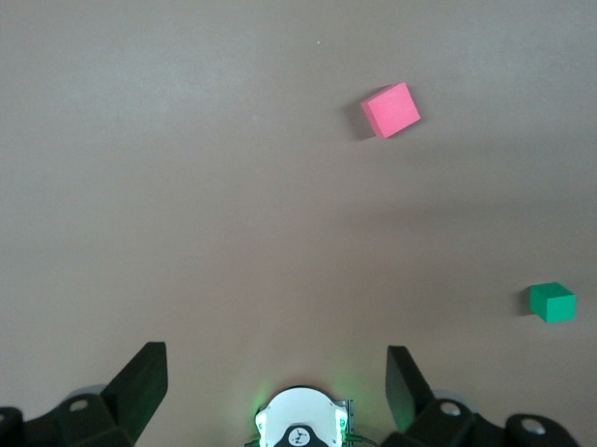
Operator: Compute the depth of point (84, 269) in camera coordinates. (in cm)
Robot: 68.1 cm
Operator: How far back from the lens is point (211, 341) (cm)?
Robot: 72.3 cm
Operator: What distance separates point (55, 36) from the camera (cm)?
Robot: 56.9 cm
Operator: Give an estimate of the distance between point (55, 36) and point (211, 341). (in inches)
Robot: 22.6 in
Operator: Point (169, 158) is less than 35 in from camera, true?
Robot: yes
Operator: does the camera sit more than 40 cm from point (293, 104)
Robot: yes
